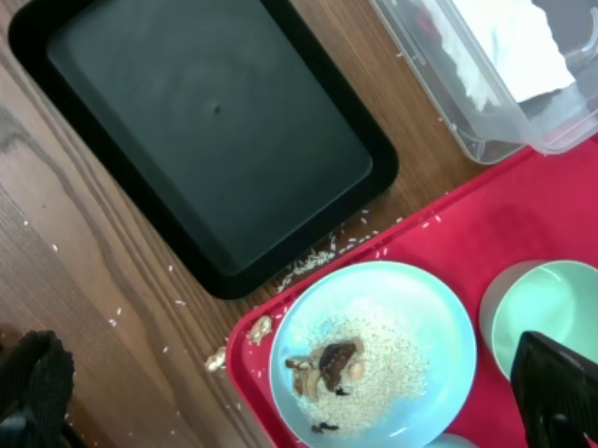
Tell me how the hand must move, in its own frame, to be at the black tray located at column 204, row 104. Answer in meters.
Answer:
The fingertips will meet the black tray located at column 204, row 104 after a gripper-frame move of 0.075 m to the left, 0.035 m down and 0.317 m forward.
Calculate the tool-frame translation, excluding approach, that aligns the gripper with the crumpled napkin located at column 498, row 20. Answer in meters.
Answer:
Aligning the claw with the crumpled napkin located at column 498, row 20 in the gripper frame takes 0.173 m to the right and 0.031 m up.
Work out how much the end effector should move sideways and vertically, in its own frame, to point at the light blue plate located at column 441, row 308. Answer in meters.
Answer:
It's 0.136 m to the right and 0.208 m down.
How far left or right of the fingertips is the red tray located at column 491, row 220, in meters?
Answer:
Roughly 0.184 m to the right.
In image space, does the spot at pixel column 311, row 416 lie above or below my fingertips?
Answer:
The spot at pixel column 311, row 416 appears below the fingertips in the photo.
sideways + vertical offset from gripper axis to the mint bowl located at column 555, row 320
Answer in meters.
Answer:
The alignment correction needed for the mint bowl located at column 555, row 320 in the tool frame is 0.252 m to the right and 0.231 m down.
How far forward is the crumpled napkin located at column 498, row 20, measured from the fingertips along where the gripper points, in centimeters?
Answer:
Around 34.0 cm forward.
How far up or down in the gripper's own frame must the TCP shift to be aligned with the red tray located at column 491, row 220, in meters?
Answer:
The gripper's vertical error to the red tray located at column 491, row 220, expressed in its own frame, is 0.139 m down.
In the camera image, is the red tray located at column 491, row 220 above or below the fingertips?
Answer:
In the camera image, the red tray located at column 491, row 220 is above the fingertips.
